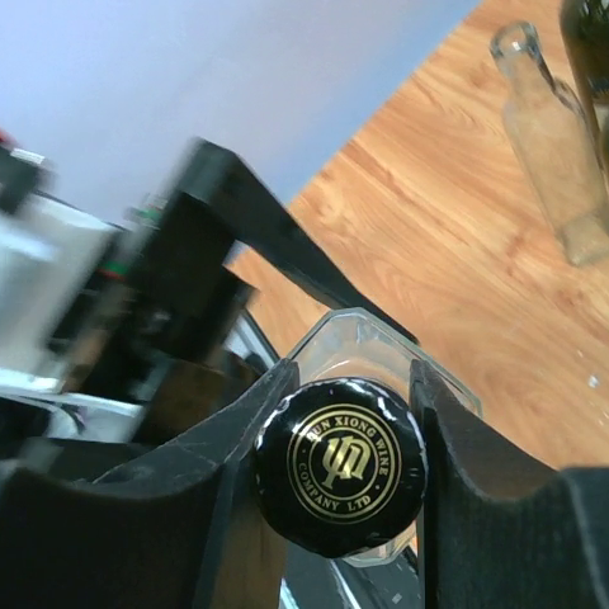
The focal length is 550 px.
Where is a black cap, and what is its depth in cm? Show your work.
Pixel: (343, 468)
Edges: (328, 378), (350, 556)
Apparent span = √((350 − 328)² + (556 − 378)²) = 179 px
Real span ≈ 3.0 cm
Depth = focal length × real span ÷ apparent span = 550 × 3.0 ÷ 179 = 9.2 cm
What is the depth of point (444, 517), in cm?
8.1
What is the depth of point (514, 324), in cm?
54.4
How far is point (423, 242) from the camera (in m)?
0.641
